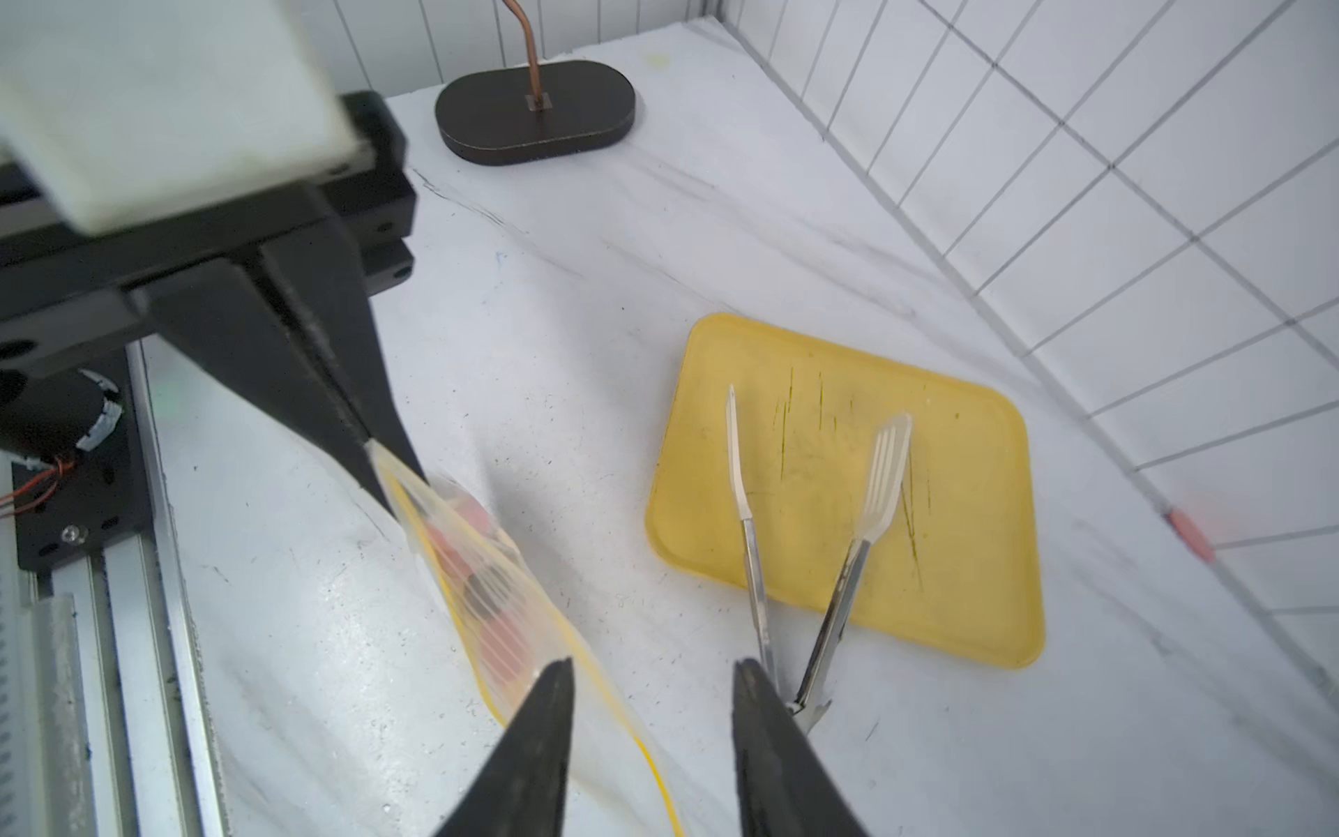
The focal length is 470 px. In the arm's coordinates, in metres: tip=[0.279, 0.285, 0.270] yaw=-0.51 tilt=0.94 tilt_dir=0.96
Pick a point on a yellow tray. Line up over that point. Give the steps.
Yellow tray: at (950, 588)
Where the gripper would land: (603, 678)
Offset right in the image ≈ 0.266 m
Offset up in the image ≈ 0.059 m
Image right, in the arm's axes = (cos(yaw), sin(yaw)) = (cos(-0.51), sin(-0.51)) = (0.873, -0.488)
Image up, in the arm's axes = (-sin(yaw), cos(yaw)) = (0.488, 0.873)
Move = offset right · image right + offset up · image up = 0.266 · (0.873, -0.488) + 0.059 · (0.488, 0.873) = (0.261, -0.078) m
Target = tip + move = (0.279, 0.285) + (0.261, -0.078) = (0.540, 0.207) m
Length of the move = √(0.261² + (-0.078)²) = 0.272 m
Already lined up (within 0.02 m)? 0.272 ≥ 0.02, so no
